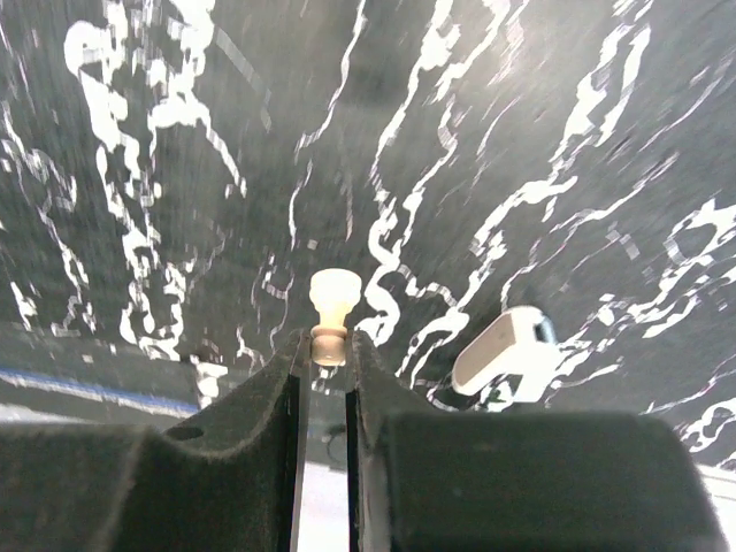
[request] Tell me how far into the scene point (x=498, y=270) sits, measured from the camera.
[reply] 10.5 inches.
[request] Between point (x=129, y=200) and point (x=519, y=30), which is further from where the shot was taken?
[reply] Point (x=129, y=200).
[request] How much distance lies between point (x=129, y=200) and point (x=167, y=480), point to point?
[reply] 9.2 inches.
